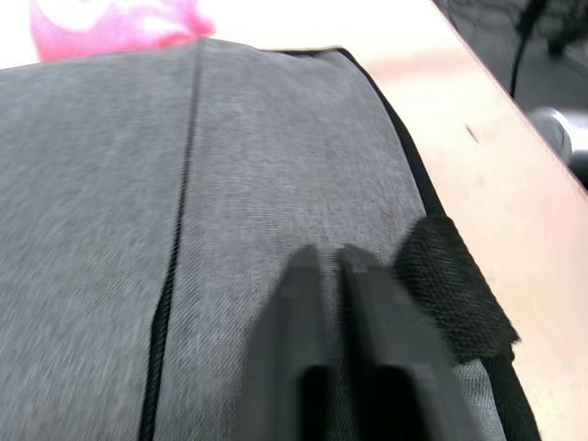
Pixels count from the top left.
Which of the point at x=297, y=109 and the point at x=107, y=290 is at the greater distance from the camera?
the point at x=297, y=109
How far do you reckon the point at x=462, y=364 is from the point at x=340, y=209?
about 5.3cm
Depth estimate for the point at x=227, y=52, please.
about 16.1cm
